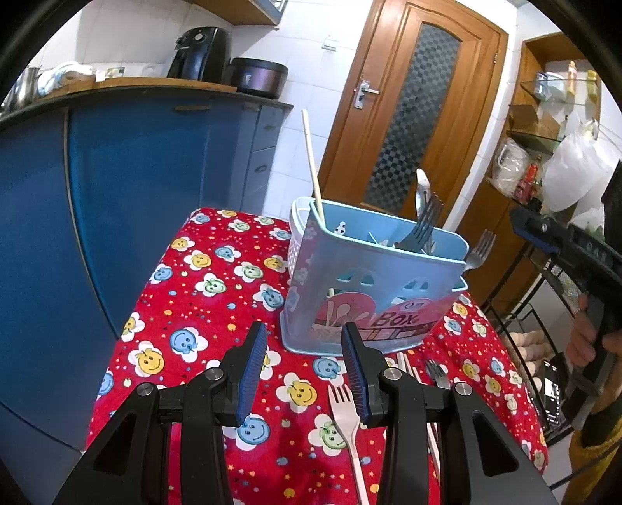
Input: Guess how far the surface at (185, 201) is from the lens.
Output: 670 millimetres or so.
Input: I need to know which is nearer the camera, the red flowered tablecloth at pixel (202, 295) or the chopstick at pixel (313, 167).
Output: Pretty sure it's the chopstick.
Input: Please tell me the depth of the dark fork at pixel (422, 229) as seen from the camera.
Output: The depth is 174 millimetres.
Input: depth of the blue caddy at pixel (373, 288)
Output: Approximately 188 millimetres.
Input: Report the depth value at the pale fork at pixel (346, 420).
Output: I'd estimate 185 millimetres.
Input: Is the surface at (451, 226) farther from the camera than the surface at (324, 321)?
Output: yep
